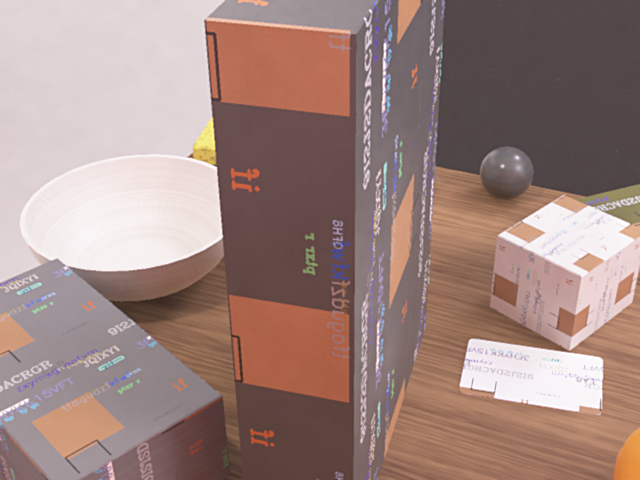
1. Verify: point [547, 172] has smaller depth from the camera than point [179, 213]. (Y/N)
N
2. Distance of the card at [533, 376] from the lens?
61.0 centimeters
3. What's the straight distance from the bowl at [130, 224] over to the box at [565, 270]?
33.5 centimeters
4. Where along the depth axis is the ball at [506, 173], counting from the camera?
76.4 centimeters
5. Give me the range from the camera to the box at [565, 270].
60.5 centimeters
6. What's the range from the camera to the bowl at [130, 224]?
74.9 centimeters
7. Please identify which of point [114, 435] and point [153, 72] is nearest the camera.
Point [114, 435]
8. What's the range from the camera to point [81, 451]?
47.8 centimeters
